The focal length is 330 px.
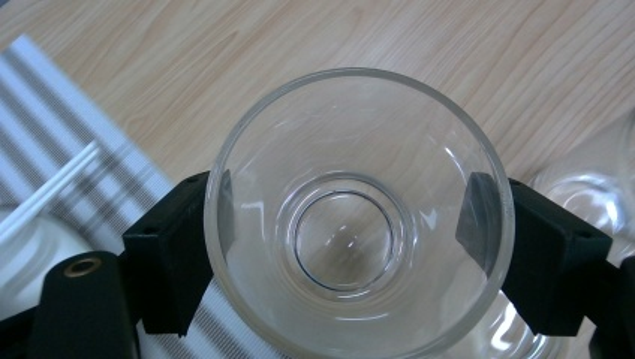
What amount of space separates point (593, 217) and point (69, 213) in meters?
0.33

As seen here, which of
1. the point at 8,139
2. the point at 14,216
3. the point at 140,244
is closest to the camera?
the point at 140,244

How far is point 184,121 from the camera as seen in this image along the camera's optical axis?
0.763ft

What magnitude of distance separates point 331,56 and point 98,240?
204mm

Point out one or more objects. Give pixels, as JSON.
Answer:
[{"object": "clear glass", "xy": [357, 213]}]

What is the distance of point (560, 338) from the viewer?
0.17 m

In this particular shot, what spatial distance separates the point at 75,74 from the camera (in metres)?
0.26

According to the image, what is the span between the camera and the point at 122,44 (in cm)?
26.0

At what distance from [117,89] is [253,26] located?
115 millimetres

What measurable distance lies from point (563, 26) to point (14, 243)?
37.5 centimetres

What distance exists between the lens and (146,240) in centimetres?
6.6

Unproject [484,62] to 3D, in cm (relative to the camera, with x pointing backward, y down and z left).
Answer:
(-21.8, -8.0, -11.3)

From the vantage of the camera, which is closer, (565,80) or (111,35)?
(565,80)

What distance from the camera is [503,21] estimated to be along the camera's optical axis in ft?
0.74

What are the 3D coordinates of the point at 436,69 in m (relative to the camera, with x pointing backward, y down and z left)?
(-0.221, -0.075, -0.081)

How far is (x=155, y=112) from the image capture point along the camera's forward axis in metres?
0.24

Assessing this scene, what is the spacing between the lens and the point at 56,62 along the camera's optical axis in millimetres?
263

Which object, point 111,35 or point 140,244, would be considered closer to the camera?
point 140,244
